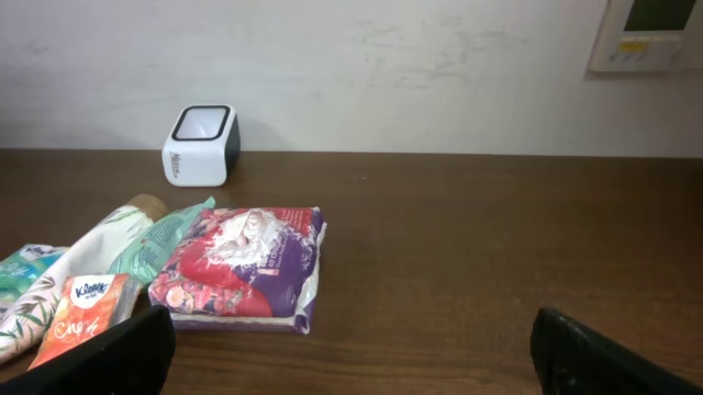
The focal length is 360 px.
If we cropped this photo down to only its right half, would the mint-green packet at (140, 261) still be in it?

no

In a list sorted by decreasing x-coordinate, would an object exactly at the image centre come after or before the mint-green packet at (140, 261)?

before

